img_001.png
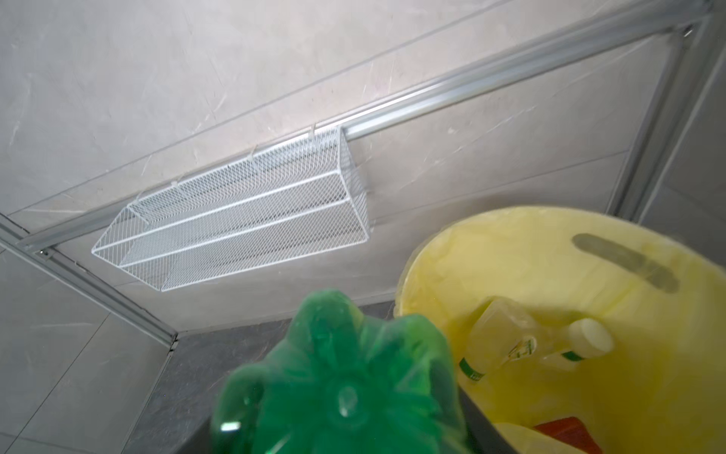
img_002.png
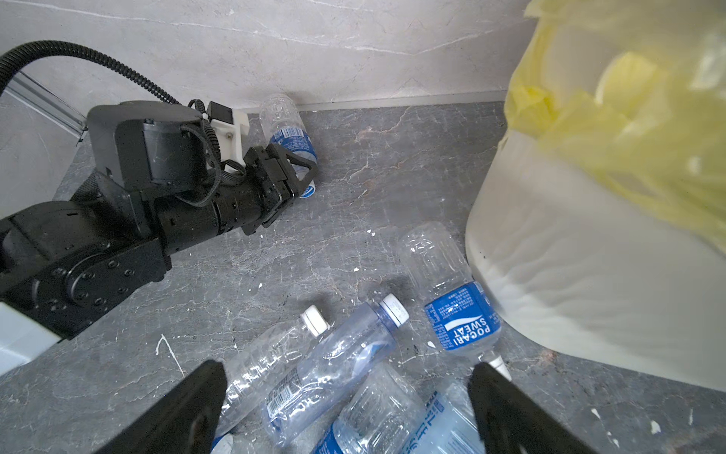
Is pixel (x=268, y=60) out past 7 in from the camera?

Yes.

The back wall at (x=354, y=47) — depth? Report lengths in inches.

Around 15.0 in.

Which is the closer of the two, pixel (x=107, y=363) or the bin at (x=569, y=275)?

The bin at (x=569, y=275).

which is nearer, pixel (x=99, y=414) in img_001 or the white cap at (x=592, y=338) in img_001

The white cap at (x=592, y=338) in img_001.

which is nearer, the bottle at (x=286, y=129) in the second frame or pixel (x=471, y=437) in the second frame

Pixel (x=471, y=437) in the second frame.

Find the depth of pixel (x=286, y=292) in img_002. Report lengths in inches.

Around 13.8 in.

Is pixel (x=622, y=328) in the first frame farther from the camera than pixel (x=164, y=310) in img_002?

No.

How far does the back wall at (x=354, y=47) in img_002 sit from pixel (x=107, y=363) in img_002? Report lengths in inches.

Around 21.9 in.

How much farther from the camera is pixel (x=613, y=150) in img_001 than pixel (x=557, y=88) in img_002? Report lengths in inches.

11.6 in.

